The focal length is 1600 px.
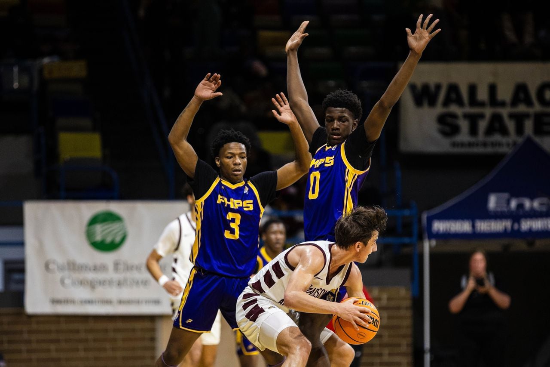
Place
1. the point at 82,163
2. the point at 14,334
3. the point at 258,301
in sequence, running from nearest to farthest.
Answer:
the point at 258,301
the point at 14,334
the point at 82,163

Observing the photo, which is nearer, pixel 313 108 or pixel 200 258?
pixel 200 258

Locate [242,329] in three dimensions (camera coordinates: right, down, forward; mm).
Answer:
(-221, 1010, 11068)

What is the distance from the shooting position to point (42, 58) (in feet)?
86.4

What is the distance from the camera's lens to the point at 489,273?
20607 millimetres

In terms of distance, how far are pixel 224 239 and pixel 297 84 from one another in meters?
1.40

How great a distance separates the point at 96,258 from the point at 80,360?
1328 millimetres

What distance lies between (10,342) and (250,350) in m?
6.09

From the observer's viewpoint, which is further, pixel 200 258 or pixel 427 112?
pixel 427 112

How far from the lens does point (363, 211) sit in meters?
10.4

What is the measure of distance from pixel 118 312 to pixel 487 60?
8.61m

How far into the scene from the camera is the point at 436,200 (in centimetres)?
2452

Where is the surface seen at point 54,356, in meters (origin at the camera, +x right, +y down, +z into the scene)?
(-2.72, 2.13, 19.76)

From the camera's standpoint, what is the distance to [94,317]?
1982 cm

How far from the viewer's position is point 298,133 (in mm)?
12218

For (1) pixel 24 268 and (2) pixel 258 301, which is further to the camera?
(1) pixel 24 268

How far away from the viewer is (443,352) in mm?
19955

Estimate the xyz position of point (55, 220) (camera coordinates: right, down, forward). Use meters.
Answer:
(-2.70, 0.45, 19.69)

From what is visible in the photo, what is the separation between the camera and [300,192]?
70.8 ft

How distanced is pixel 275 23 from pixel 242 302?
20221mm

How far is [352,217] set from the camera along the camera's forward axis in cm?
1038

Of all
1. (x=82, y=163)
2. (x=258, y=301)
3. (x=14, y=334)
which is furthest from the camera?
(x=82, y=163)

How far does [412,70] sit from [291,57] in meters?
1.94
